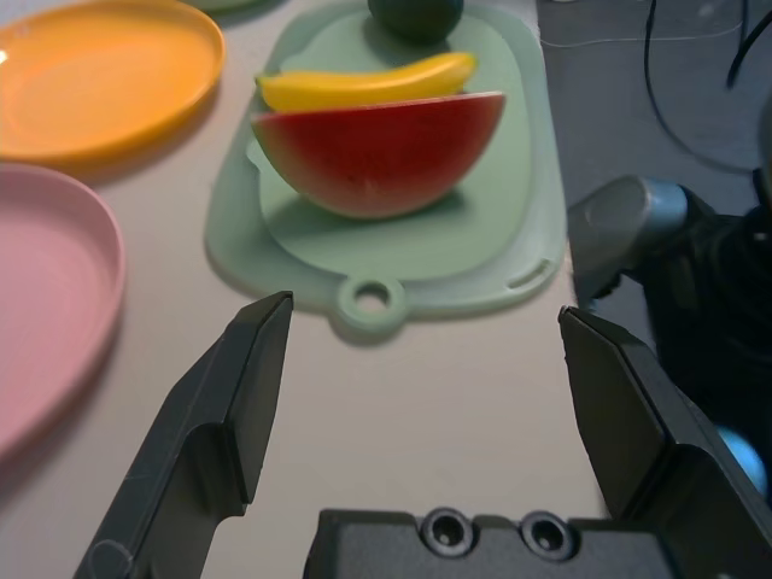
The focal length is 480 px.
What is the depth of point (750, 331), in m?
0.351
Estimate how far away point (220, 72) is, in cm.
33.6
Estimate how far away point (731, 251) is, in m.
0.360
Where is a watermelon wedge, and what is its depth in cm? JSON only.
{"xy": [376, 162], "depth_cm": 23.9}
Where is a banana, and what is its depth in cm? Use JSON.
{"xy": [296, 91], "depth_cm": 30.5}
